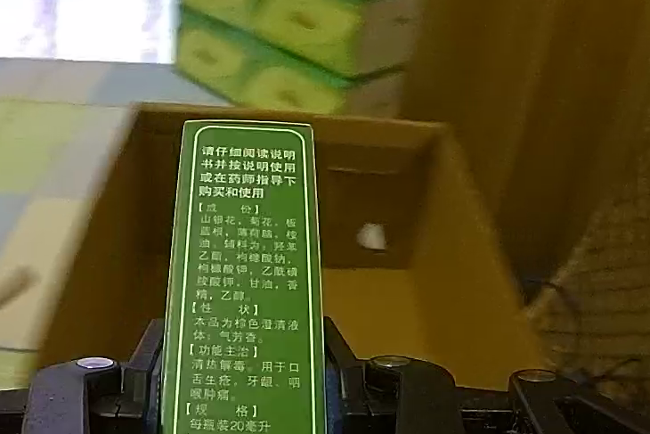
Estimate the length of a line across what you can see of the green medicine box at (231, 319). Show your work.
Actual span ≈ 2.6 cm
Opposite edges: (166, 319), (322, 319)
Span in the image = 322 − 166 = 156 px
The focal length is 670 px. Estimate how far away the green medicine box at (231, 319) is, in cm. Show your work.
Depth = focal length × actual span ÷ span in the image = 670 × 2.6 ÷ 156 = 11.2 cm
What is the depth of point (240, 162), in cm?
13.1
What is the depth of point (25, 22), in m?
1.641
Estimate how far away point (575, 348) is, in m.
0.814
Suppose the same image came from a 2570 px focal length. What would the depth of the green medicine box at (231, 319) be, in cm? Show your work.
Depth = focal length × actual span ÷ span in the image = 2570 × 2.6 ÷ 156 = 42.8 cm
